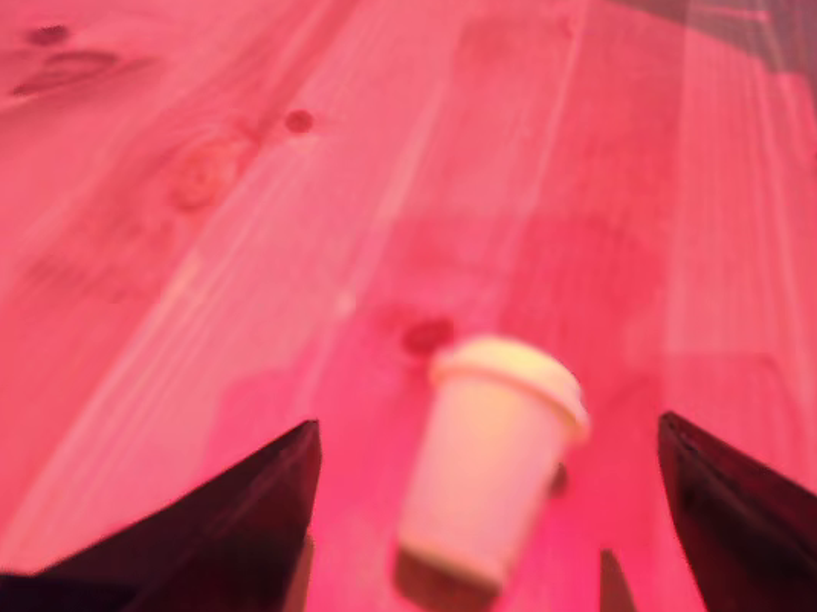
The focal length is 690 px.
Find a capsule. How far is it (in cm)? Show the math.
Location: (492, 463)
Edge pixels: (414, 464), (552, 492)
Apparent size = √((552 − 414)² + (492 − 464)²) = 141 px
True size ≈ 3.0 cm
Distance from the camera = focal length × true size ÷ apparent size = 690 × 3.0 ÷ 141 = 14.7 cm
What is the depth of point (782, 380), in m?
0.188
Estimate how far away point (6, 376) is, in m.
0.171
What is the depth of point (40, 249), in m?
0.198
